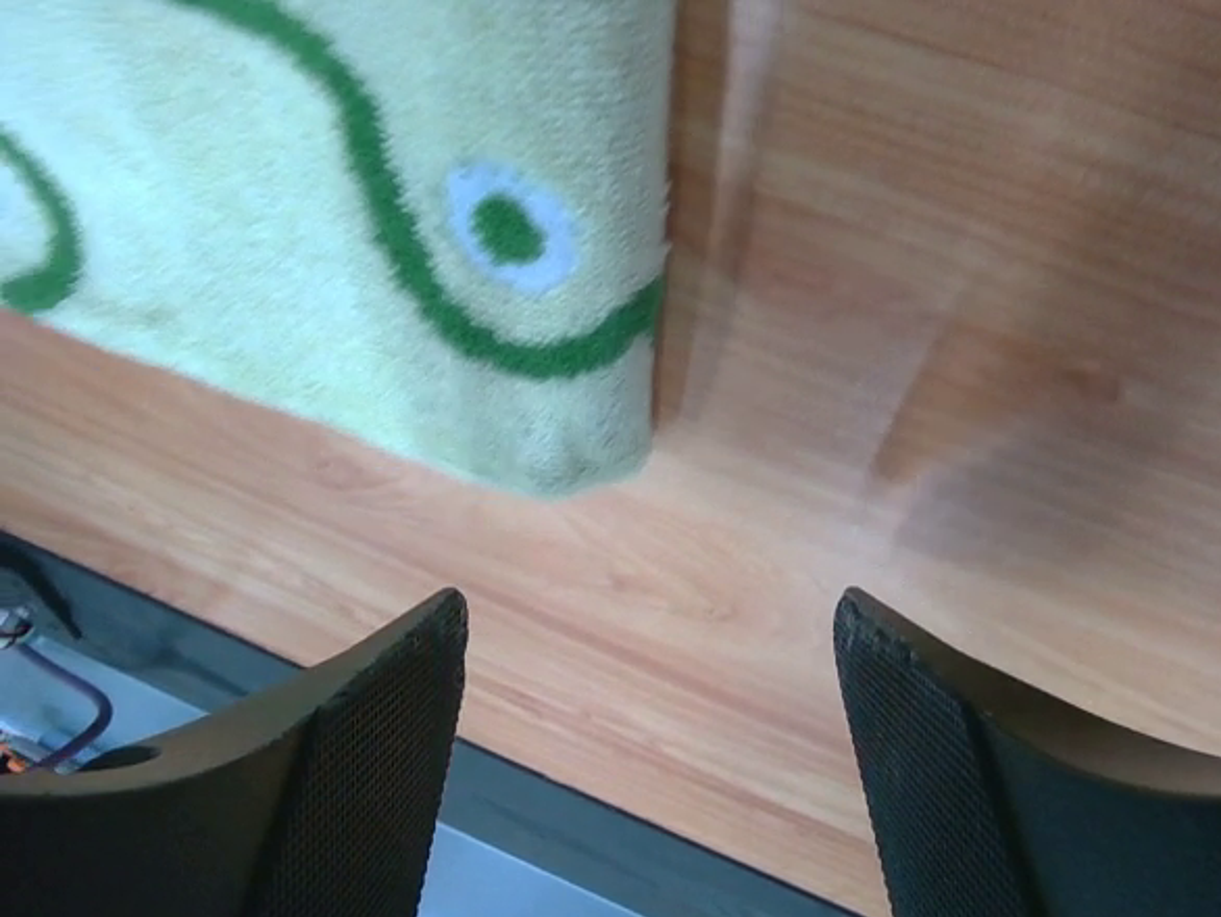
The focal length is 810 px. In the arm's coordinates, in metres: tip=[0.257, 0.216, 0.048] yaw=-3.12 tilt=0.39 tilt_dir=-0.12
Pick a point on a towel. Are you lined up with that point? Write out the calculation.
Towel: pixel (355, 213)
Spot straight below the gripper: (706, 497)
Gap right in the image ~ -0.049 m
Gap up in the image ~ 0.066 m
Image right, in the arm's axes = (cos(yaw), sin(yaw)) = (cos(-3.12), sin(-3.12)) = (-1.000, -0.022)
Image up, in the arm's axes = (-sin(yaw), cos(yaw)) = (0.022, -1.000)
Move = gap right * image right + gap up * image up = -0.049 * (-1.000, -0.022) + 0.066 * (0.022, -1.000) = (0.050, -0.065) m
Goal = tip + move = (0.257, 0.216) + (0.050, -0.065) = (0.307, 0.151) m
Distance to move = sqrt(0.050**2 + (-0.065)**2) = 0.082 m
Lined up (within 0.02 m)? 0.082 >= 0.02, so no
